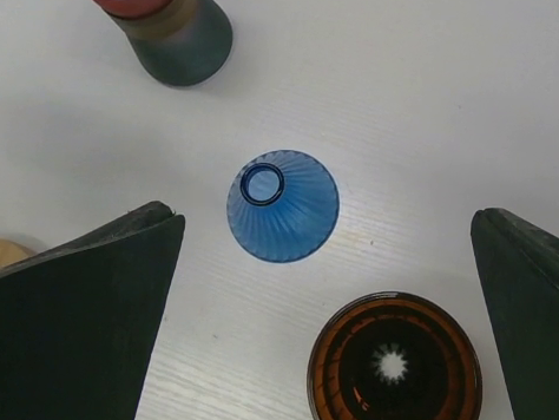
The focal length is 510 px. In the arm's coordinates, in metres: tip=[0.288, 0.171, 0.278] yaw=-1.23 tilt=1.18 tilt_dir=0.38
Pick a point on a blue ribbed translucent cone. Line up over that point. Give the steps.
Blue ribbed translucent cone: pixel (283, 222)
Going straight down, the gripper lands at: (365, 275)
Offset right in the picture ≈ -0.061 m
Offset up in the picture ≈ 0.038 m
Picture right, in the arm's axes = (cos(yaw), sin(yaw)) = (cos(-1.23), sin(-1.23)) = (0.334, -0.942)
Picture up, in the arm's axes = (-sin(yaw), cos(yaw)) = (0.942, 0.334)
Move = offset right * picture right + offset up * picture up = -0.061 * (0.334, -0.942) + 0.038 * (0.942, 0.334) = (0.015, 0.070) m
New position = tip + move = (0.288, 0.171) + (0.015, 0.070) = (0.303, 0.241) m
Distance to move = sqrt(0.015^2 + 0.070^2) = 0.072 m
Lined up before the move (within 0.02 m)? 0.072 >= 0.02, so no
